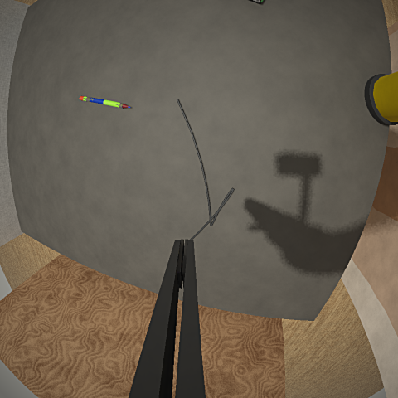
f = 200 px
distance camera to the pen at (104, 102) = 322 mm
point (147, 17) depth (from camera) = 260 mm
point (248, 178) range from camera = 318 mm
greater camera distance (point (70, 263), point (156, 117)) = point (70, 263)
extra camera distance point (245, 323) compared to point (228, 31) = 369 mm
